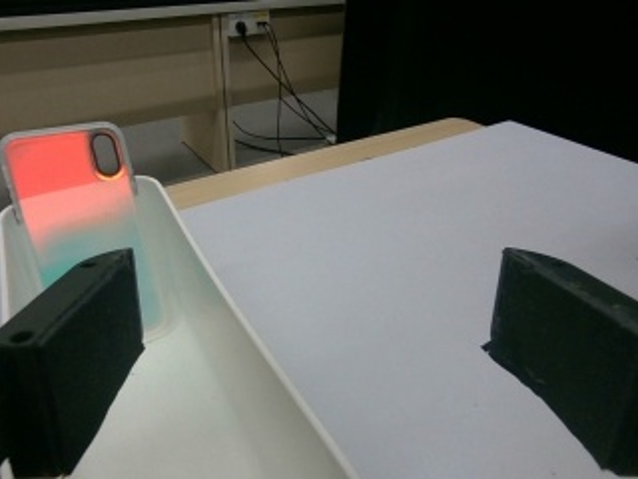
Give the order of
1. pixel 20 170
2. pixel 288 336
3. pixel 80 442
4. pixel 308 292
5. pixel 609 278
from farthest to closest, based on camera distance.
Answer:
pixel 609 278 → pixel 308 292 → pixel 288 336 → pixel 20 170 → pixel 80 442

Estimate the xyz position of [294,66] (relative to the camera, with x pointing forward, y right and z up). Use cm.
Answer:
(191.5, -11.4, 76.6)

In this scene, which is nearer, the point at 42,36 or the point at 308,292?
the point at 308,292

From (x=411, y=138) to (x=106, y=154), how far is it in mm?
511

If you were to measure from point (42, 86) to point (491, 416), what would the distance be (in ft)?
5.437

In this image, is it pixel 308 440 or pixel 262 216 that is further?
pixel 262 216

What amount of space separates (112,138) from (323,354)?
202mm

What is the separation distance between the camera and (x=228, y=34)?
65.40 inches

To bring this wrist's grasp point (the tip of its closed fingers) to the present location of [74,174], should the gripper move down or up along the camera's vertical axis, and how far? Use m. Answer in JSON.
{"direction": "up", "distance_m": 0.050}

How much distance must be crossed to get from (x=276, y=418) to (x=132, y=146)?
2.389 metres

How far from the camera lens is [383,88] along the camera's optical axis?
1.534 metres

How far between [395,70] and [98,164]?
1351 mm

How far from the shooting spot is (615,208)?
0.488 meters

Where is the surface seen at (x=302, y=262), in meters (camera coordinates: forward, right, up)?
(0.381, -0.016, -0.020)

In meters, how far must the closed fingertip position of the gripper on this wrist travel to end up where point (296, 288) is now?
0.242

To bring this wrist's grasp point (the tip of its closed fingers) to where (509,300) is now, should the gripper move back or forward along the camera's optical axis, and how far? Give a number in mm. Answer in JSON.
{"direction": "back", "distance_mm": 20}

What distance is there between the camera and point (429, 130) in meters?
0.725

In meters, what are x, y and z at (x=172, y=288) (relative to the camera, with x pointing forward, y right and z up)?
(0.310, -0.108, -0.036)

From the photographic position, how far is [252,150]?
2.193 meters

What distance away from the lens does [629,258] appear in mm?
413

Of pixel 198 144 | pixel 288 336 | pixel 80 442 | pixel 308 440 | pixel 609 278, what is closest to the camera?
pixel 80 442

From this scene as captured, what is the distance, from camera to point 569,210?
0.482 m

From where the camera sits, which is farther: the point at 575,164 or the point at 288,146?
the point at 288,146

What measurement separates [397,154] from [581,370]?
0.526m

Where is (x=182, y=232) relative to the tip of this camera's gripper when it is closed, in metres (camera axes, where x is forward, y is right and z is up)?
(0.132, -0.079, 0.012)

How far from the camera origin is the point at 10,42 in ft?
4.197

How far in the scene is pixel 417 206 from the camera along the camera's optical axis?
18.57 inches
